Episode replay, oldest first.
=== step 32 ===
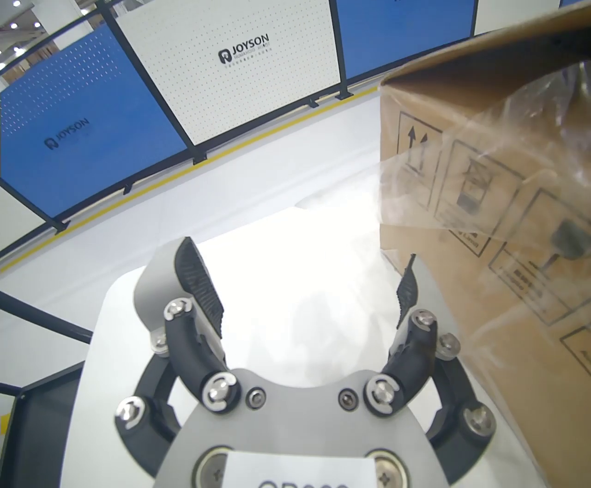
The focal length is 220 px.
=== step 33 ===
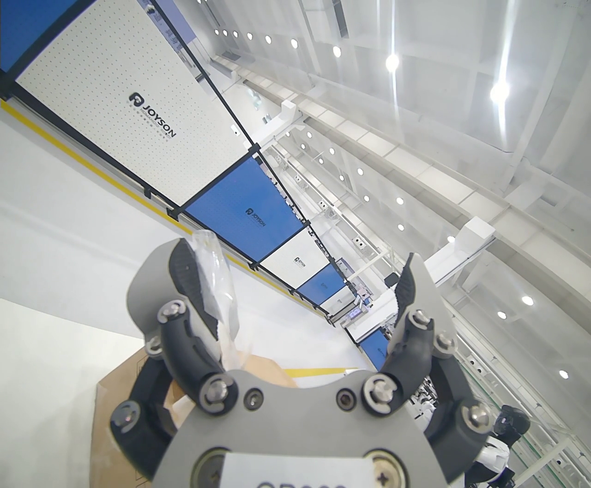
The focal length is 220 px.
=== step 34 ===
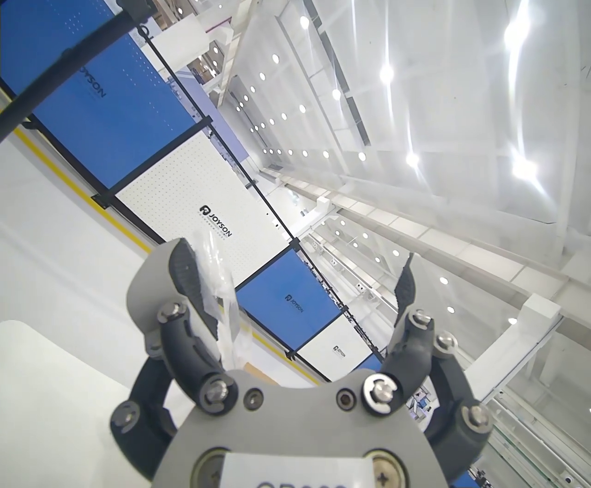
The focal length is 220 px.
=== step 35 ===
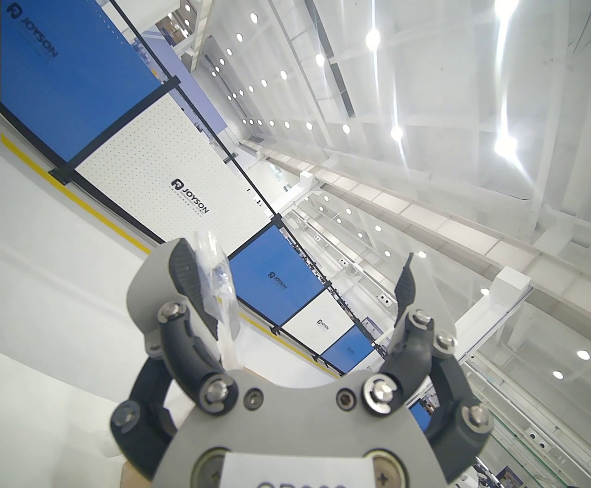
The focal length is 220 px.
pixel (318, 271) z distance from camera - 3.2 m.
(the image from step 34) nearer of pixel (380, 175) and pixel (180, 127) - Pixel (180, 127).
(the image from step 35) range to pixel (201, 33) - 11.9 m.
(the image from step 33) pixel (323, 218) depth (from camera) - 12.6 m.
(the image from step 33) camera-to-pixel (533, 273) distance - 6.5 m.
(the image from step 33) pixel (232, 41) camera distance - 13.3 m.
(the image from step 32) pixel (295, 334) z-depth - 0.2 m.
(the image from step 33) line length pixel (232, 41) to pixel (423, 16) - 12.5 m.
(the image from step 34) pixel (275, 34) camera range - 10.3 m.
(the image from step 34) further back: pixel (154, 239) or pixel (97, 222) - Pixel (154, 239).
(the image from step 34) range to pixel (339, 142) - 11.9 m.
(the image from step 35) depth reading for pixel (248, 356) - 2.2 m.
